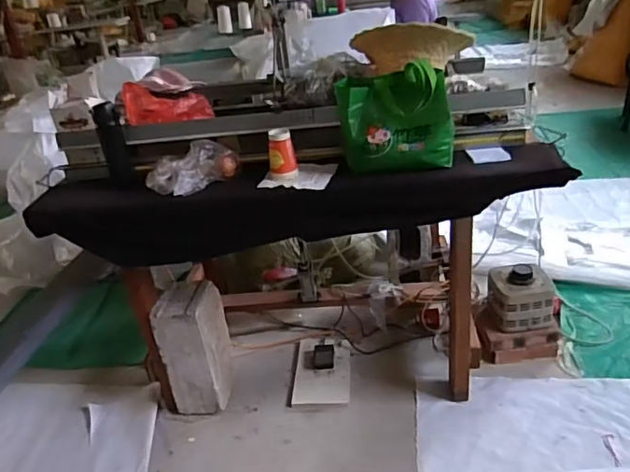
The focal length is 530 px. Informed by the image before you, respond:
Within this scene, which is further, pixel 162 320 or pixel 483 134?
pixel 162 320

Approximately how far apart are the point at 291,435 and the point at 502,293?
0.804 m

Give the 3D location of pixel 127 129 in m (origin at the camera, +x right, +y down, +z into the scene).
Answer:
(-0.517, -0.293, 1.457)

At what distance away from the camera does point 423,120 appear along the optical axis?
3.981 feet

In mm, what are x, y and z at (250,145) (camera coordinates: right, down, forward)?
(-191, -264, 1562)

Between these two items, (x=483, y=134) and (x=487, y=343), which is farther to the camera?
(x=487, y=343)

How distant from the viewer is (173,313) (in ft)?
4.893

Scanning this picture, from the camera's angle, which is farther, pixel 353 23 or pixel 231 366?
pixel 353 23

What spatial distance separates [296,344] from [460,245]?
791mm

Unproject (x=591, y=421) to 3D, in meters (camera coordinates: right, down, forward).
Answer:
(0.778, 0.524, 1.487)

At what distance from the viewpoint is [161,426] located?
163.5 cm

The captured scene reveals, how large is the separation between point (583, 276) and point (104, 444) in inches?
76.39

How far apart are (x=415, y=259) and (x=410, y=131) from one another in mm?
819

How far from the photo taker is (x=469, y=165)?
4.092ft

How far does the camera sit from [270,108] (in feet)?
4.571

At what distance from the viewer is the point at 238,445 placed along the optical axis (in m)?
1.549

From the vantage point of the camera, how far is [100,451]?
1570 mm

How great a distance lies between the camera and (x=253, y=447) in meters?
1.529

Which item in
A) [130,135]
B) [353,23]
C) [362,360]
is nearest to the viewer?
[130,135]

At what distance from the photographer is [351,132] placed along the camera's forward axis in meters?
1.239

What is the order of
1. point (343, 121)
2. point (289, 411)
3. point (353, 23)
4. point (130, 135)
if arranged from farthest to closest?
1. point (353, 23)
2. point (289, 411)
3. point (130, 135)
4. point (343, 121)

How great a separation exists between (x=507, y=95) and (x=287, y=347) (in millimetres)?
1138

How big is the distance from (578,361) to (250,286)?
4.050 feet
